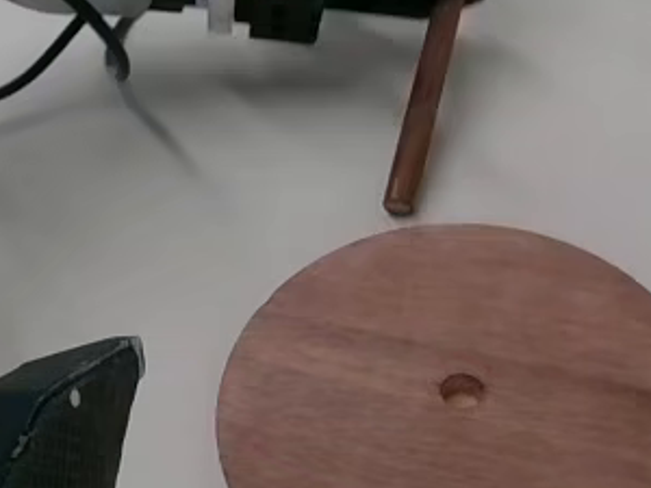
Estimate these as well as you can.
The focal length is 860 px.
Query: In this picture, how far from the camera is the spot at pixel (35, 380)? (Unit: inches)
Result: About 3.1 inches.
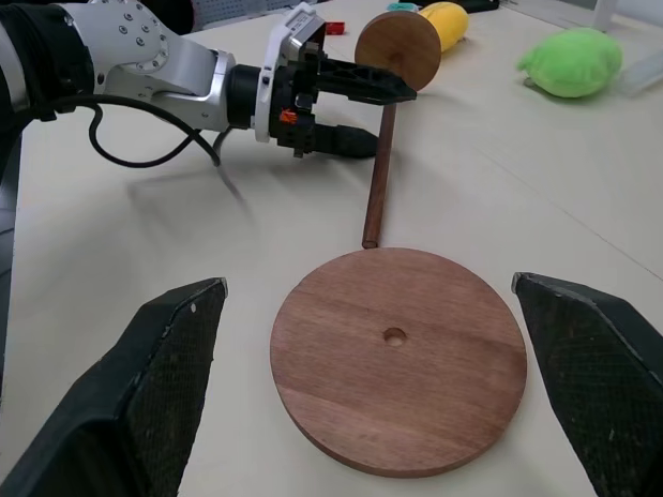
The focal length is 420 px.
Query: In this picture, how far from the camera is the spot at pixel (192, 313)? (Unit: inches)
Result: About 3.1 inches.
